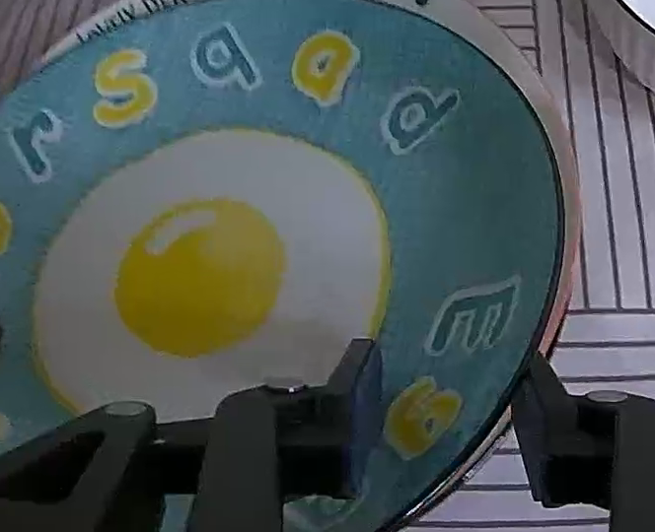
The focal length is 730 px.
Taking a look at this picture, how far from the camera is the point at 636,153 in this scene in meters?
0.23

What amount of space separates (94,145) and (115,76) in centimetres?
2.3

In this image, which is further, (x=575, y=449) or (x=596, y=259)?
(x=596, y=259)

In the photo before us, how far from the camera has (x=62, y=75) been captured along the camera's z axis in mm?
218

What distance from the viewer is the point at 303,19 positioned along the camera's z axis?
209 millimetres

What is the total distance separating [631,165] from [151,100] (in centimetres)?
15.6

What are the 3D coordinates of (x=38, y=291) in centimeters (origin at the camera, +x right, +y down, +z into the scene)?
(-8.6, 0.9, 20.7)

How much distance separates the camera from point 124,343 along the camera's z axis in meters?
0.20

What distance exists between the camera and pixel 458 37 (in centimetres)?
18.4

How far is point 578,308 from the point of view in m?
0.21

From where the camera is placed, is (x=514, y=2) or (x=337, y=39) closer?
(x=337, y=39)

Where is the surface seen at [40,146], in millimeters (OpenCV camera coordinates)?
(-90, -35, 214)

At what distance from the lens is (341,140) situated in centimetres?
19.9

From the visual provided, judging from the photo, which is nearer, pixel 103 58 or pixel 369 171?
pixel 369 171

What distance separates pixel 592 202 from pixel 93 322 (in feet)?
0.51

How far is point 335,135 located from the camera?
20.0 centimetres

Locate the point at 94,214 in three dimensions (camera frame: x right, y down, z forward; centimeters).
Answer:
(-7.1, -1.4, 21.3)

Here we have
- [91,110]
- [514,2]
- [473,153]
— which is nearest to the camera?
[473,153]

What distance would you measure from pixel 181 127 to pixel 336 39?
0.05 m

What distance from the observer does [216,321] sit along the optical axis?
193 millimetres

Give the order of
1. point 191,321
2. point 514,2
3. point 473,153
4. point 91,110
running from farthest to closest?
1. point 514,2
2. point 91,110
3. point 191,321
4. point 473,153

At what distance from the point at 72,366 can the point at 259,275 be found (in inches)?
2.35

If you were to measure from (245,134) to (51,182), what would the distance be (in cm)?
6.3
